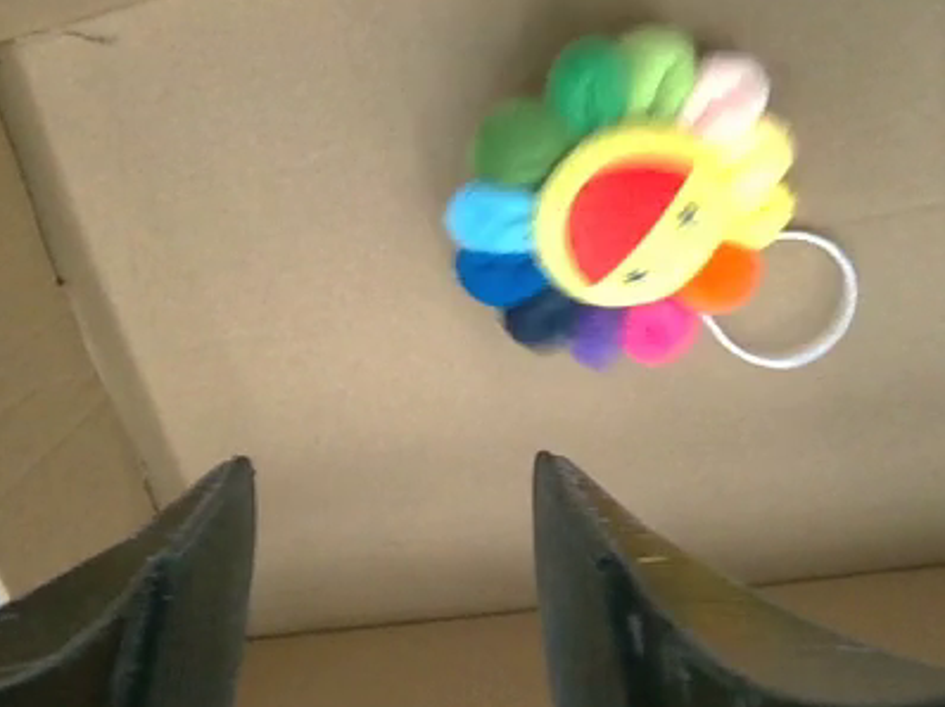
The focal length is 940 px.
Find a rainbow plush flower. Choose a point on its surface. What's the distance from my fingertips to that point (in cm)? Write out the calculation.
Where the fingertips would meet: pixel (392, 483), depth ≈ 14.9 cm
Rainbow plush flower: pixel (618, 209), depth ≈ 18.0 cm
Forward = object depth − fingertip depth = 18.0 − 14.9 = 3.1 cm
Right of the fingertips ≈ 4.3 cm
Down from the fingertips ≈ -4.9 cm
Distance = √(forward² + right² + down²) = √(3.1² + 4.3² + (-4.9)²) = 7.2 cm
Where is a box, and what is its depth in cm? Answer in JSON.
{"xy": [129, 207], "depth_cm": 22.8}
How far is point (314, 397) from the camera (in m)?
0.241
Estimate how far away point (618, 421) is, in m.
0.230
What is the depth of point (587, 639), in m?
0.109
